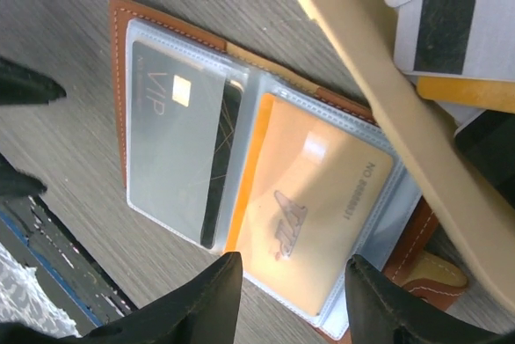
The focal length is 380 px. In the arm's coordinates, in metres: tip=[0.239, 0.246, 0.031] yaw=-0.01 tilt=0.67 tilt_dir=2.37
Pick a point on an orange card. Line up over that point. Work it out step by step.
Orange card: pixel (313, 216)
Spot straight below the gripper: (302, 251)
Offset right in the image ≈ 0.005 m
Offset up in the image ≈ 0.017 m
Image right, in the arm's axes = (cos(yaw), sin(yaw)) = (cos(-0.01), sin(-0.01)) = (1.000, -0.010)
Image up, in the arm's axes = (-sin(yaw), cos(yaw)) = (0.010, 1.000)
Move = offset right * image right + offset up * image up = 0.005 * (1.000, -0.010) + 0.017 * (0.010, 1.000) = (0.005, 0.017) m
New position = tip + move = (0.239, 0.246) + (0.005, 0.017) = (0.244, 0.263) m
Length of the move = sqrt(0.005^2 + 0.017^2) = 0.018 m
Lined up before the move (within 0.02 m)? 0.018 < 0.02, so yes
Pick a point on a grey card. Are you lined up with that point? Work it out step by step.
Grey card: pixel (172, 141)
Spot straight below the gripper: (302, 251)
Offset right in the image ≈ -0.063 m
Offset up in the image ≈ 0.039 m
Image right, in the arm's axes = (cos(yaw), sin(yaw)) = (cos(-0.01), sin(-0.01)) = (1.000, -0.010)
Image up, in the arm's axes = (-sin(yaw), cos(yaw)) = (0.010, 1.000)
Move = offset right * image right + offset up * image up = -0.063 * (1.000, -0.010) + 0.039 * (0.010, 1.000) = (-0.063, 0.040) m
New position = tip + move = (0.239, 0.246) + (-0.063, 0.040) = (0.176, 0.286) m
Length of the move = sqrt((-0.063)^2 + 0.040^2) = 0.075 m
Lined up (within 0.02 m)? 0.075 >= 0.02, so no
